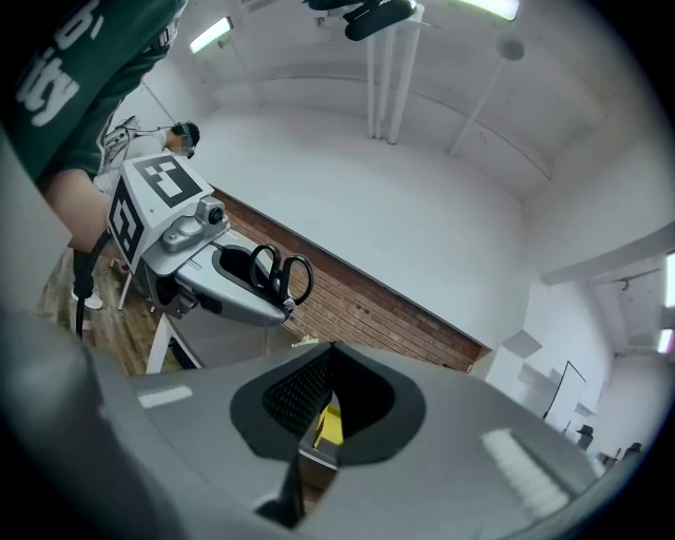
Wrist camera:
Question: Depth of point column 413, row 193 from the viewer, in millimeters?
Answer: 1266 mm.

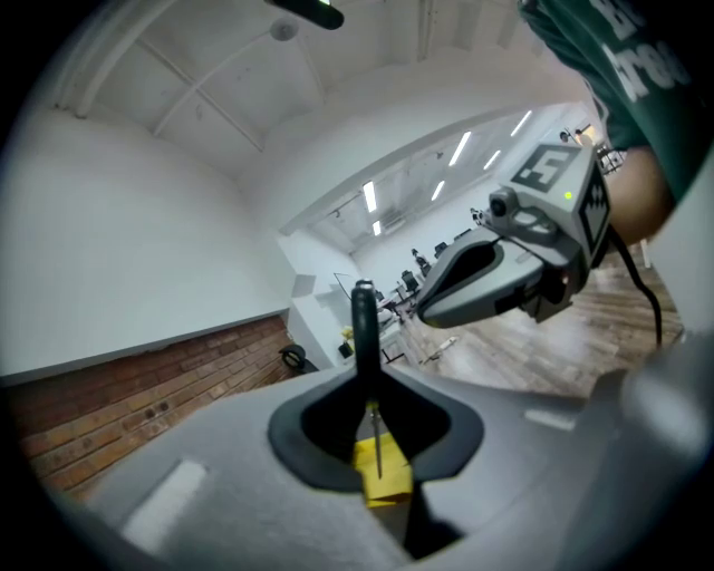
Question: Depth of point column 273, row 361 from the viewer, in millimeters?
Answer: 1068 mm.

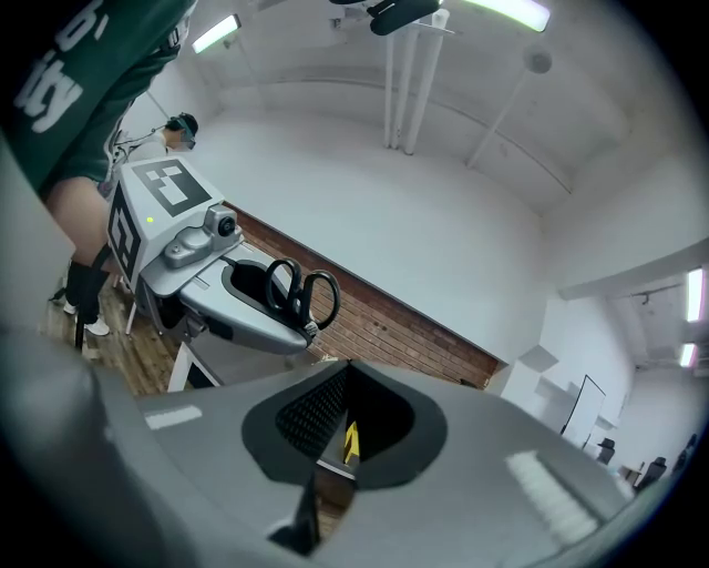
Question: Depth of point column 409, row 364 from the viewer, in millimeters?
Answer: 1200 mm.

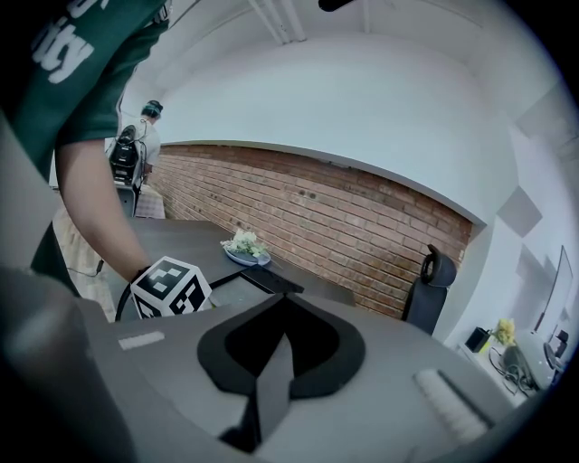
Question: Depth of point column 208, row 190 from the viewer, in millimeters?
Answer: 1183 mm.

